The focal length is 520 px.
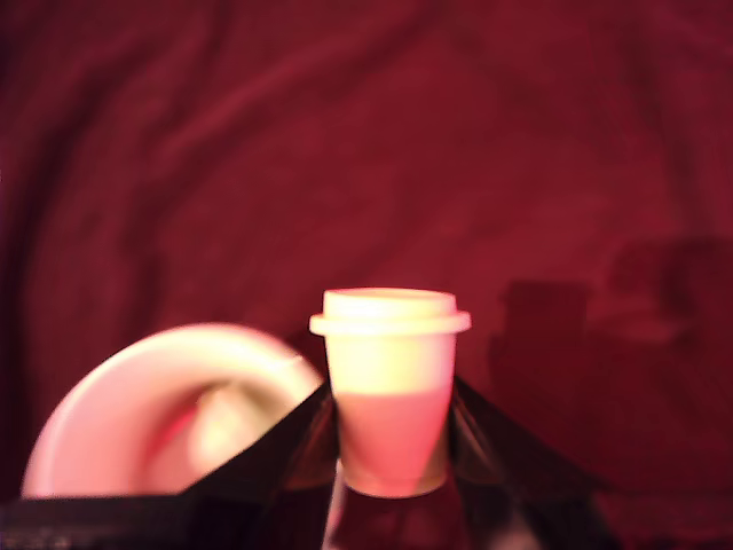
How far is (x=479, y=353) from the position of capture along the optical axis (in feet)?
0.773

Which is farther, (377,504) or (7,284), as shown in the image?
(7,284)

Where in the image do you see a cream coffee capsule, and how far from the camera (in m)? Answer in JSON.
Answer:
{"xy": [389, 378], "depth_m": 0.103}

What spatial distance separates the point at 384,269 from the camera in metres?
0.248

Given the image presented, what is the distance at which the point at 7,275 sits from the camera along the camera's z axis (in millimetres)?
234

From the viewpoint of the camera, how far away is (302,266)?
9.72 inches

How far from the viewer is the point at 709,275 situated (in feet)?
0.829

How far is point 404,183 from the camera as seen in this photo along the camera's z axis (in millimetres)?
264

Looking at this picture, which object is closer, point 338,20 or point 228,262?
point 228,262

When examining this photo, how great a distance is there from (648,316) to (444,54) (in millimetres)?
176

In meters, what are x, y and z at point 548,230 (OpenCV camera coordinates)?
(0.089, -0.024, 0.258)

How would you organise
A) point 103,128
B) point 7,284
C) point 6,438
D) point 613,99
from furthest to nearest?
point 613,99 > point 103,128 > point 7,284 > point 6,438

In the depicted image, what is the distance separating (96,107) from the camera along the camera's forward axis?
269 mm

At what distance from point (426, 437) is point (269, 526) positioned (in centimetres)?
4.3

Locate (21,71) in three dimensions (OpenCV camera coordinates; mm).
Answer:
(-183, -109, 272)

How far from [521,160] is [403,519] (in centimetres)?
18.3

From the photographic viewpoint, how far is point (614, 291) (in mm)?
248

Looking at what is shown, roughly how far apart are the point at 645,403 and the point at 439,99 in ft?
0.599
